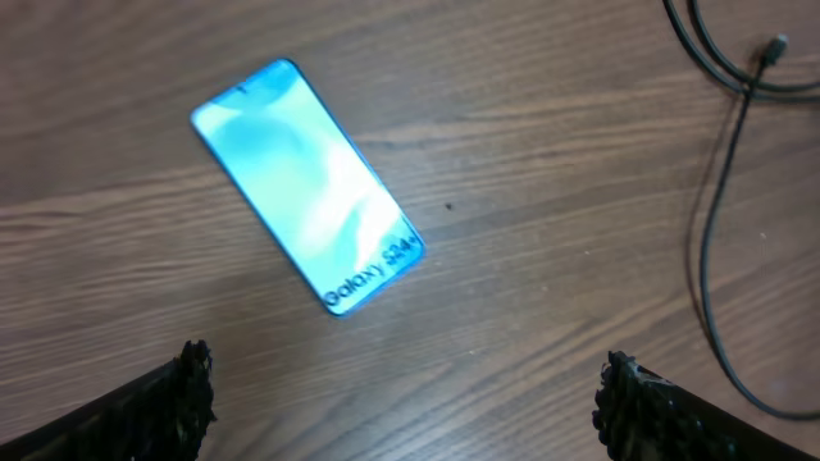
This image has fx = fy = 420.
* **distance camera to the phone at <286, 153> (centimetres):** 26.2
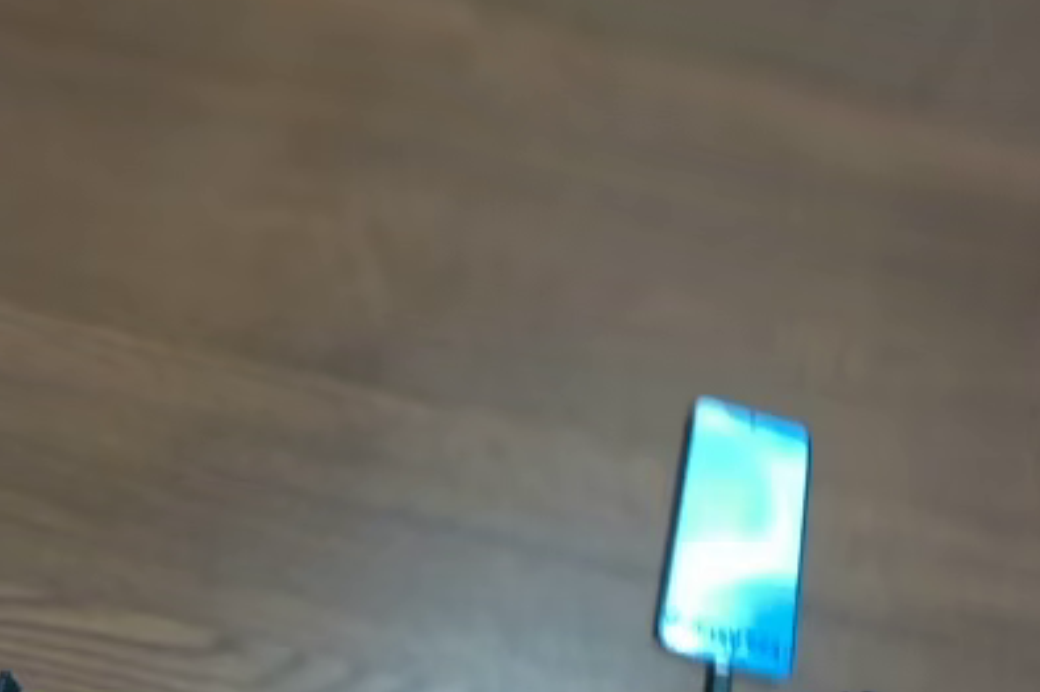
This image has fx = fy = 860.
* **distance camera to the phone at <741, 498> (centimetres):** 50.5
